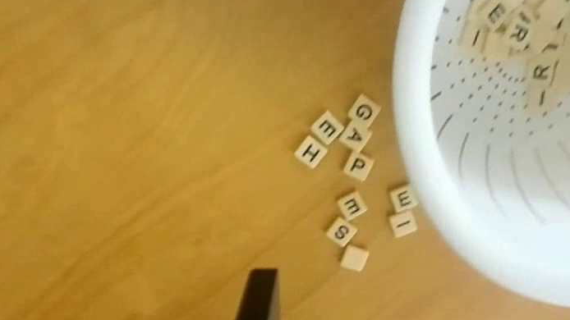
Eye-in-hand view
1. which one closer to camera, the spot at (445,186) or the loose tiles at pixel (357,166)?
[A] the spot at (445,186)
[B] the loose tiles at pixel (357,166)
[A] the spot at (445,186)
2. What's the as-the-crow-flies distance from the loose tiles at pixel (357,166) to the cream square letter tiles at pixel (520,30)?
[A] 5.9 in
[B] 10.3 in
[A] 5.9 in
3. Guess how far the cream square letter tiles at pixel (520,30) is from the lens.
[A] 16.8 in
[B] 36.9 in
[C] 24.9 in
[A] 16.8 in
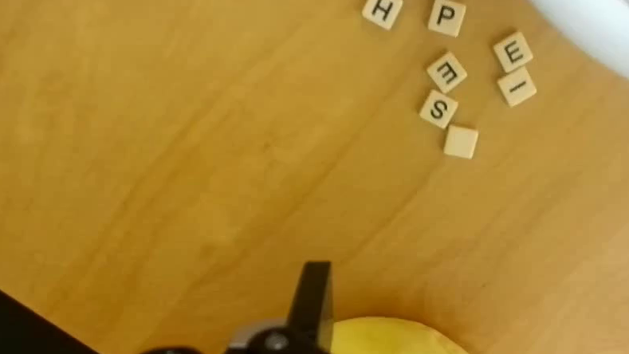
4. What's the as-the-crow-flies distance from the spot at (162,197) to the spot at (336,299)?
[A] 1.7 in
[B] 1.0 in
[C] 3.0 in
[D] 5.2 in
[D] 5.2 in
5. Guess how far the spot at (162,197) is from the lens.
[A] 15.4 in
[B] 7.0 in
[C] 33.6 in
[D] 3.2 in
[A] 15.4 in
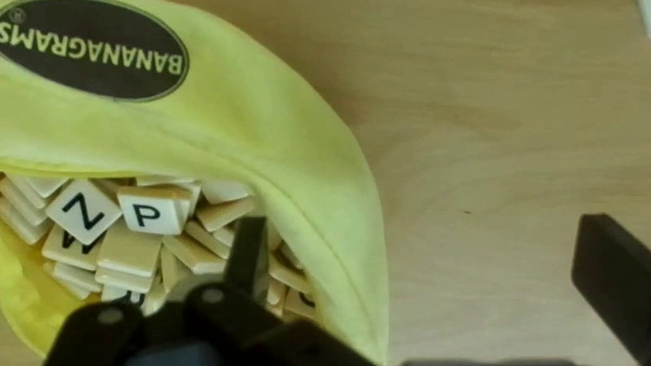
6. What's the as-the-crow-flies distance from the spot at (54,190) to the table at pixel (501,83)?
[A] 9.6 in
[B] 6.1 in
[B] 6.1 in
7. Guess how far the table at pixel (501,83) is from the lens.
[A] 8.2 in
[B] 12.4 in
[A] 8.2 in
